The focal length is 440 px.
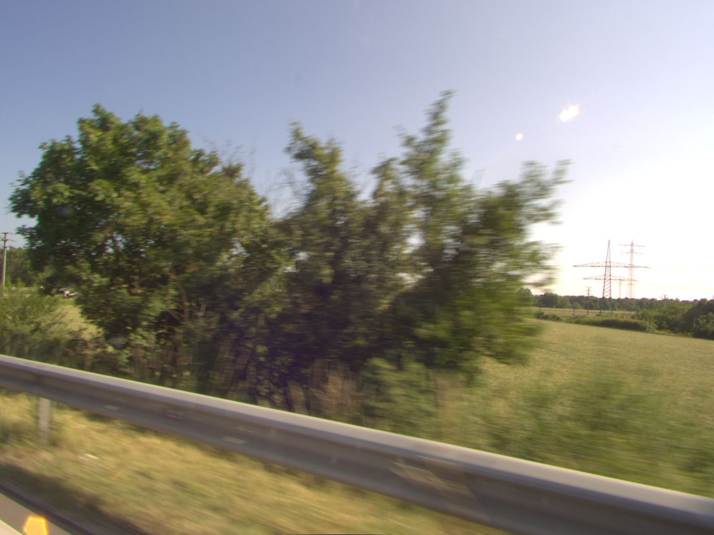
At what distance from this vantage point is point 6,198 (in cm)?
881

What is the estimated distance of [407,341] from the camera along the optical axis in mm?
7103

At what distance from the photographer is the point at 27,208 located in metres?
8.83

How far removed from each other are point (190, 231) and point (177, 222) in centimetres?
37

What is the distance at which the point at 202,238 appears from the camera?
25.2 ft

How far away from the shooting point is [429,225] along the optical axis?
22.9ft

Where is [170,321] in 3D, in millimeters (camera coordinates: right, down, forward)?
(-5109, 1428, 11763)

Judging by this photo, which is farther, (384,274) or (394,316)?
(384,274)

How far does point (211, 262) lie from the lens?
780cm

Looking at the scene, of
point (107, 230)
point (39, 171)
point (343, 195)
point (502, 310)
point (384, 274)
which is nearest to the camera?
point (502, 310)

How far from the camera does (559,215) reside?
6752 mm

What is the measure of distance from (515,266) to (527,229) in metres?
0.55

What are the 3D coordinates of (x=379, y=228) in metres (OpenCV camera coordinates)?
(0.40, -0.68, 7.98)

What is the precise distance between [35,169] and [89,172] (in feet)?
7.95

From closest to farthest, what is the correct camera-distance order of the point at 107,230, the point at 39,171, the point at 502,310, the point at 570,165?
the point at 570,165, the point at 502,310, the point at 107,230, the point at 39,171

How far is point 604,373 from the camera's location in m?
32.3

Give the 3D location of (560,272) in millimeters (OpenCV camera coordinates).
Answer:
(2956, 74, 6523)

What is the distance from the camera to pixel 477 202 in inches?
302

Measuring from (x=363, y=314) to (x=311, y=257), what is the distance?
128 cm

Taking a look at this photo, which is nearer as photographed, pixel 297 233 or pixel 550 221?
pixel 550 221

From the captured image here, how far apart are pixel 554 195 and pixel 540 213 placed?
0.29m

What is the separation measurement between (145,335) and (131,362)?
3.27 ft
